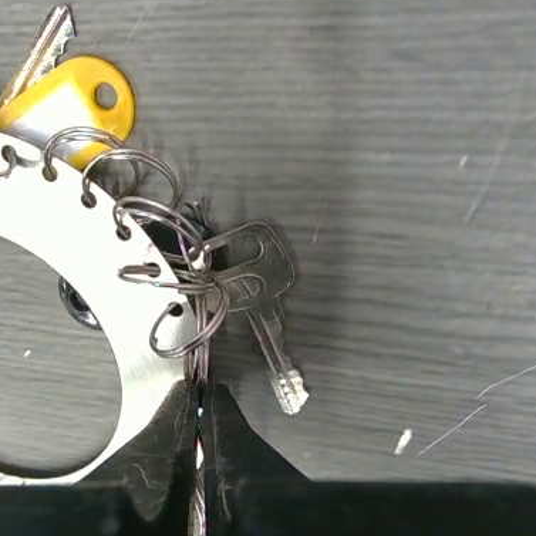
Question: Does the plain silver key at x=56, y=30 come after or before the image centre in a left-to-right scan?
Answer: Before.

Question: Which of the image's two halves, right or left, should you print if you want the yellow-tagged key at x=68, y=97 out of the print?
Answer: Right.

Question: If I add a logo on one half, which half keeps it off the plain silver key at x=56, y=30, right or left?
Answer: Right.

